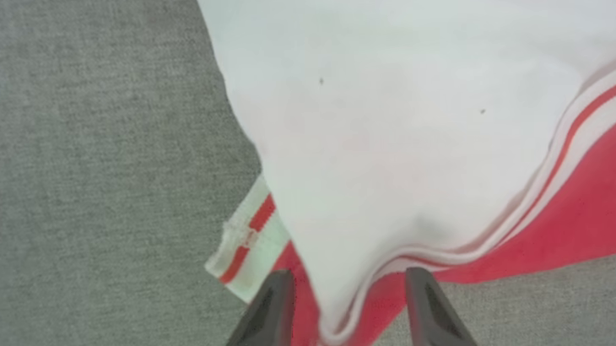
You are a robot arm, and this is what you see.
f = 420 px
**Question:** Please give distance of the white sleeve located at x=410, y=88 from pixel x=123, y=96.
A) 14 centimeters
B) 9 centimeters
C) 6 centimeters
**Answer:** B) 9 centimeters

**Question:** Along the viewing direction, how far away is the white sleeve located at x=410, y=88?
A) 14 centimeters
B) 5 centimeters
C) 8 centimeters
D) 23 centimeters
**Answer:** A) 14 centimeters

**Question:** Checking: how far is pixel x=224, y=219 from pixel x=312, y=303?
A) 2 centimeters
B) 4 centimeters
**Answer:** B) 4 centimeters

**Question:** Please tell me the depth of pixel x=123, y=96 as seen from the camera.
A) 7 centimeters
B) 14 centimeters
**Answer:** B) 14 centimeters

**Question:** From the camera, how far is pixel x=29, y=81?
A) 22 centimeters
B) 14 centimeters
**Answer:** B) 14 centimeters

